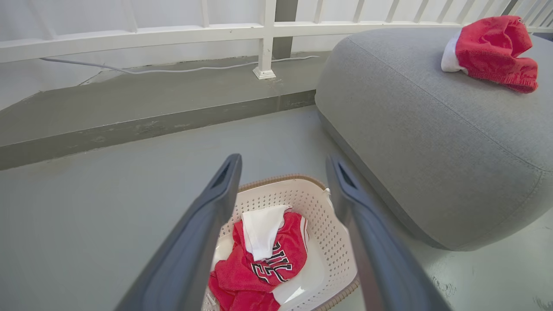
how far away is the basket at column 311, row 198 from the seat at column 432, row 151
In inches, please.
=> 9.5 inches
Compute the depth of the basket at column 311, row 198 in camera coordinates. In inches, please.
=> 17.8 inches
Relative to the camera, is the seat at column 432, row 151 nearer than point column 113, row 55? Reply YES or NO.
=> YES
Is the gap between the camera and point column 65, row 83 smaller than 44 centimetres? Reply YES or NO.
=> NO
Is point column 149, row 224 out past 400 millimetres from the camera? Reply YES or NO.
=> YES
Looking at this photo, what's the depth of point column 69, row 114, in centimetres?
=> 56.7 centimetres
